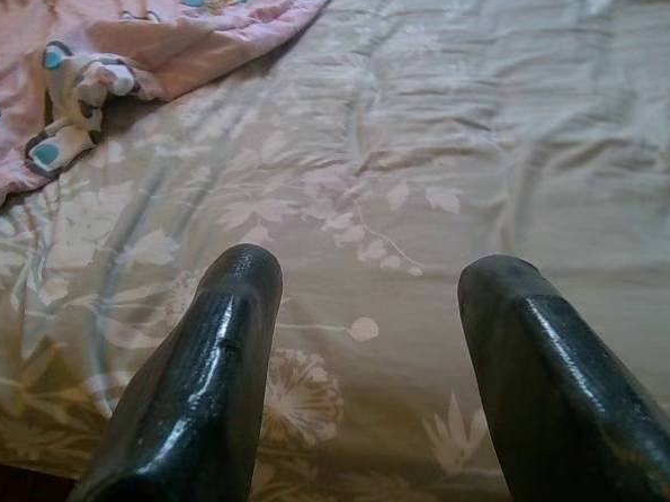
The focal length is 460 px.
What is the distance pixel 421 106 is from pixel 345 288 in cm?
25.4

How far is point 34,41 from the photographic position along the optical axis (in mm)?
671

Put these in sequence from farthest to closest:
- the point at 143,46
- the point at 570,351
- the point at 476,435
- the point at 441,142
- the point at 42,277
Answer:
the point at 143,46, the point at 441,142, the point at 42,277, the point at 476,435, the point at 570,351

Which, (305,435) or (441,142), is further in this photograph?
(441,142)

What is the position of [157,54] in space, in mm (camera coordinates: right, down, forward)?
(-222, -245, 554)

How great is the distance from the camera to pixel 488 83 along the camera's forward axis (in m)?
0.51

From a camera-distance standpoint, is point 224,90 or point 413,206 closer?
point 413,206

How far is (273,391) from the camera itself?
32.7cm

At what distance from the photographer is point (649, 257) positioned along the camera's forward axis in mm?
342

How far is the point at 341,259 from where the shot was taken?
1.242ft

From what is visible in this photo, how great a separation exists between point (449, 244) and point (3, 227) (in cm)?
42.9

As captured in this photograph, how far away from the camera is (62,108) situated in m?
0.51

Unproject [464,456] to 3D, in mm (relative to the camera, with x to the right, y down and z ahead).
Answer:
(85, 137, 297)

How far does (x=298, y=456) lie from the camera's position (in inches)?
13.36

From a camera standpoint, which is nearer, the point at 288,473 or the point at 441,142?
the point at 288,473

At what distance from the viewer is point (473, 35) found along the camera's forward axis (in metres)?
0.58

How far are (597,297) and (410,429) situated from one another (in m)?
0.17

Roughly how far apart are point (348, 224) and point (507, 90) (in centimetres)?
25.9

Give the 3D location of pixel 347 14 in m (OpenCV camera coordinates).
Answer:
(0.017, -0.352, 0.661)

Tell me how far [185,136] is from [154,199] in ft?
0.33

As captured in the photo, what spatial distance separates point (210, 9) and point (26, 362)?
559 millimetres

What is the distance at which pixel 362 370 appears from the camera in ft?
1.05

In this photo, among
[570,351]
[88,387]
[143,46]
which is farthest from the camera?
[143,46]
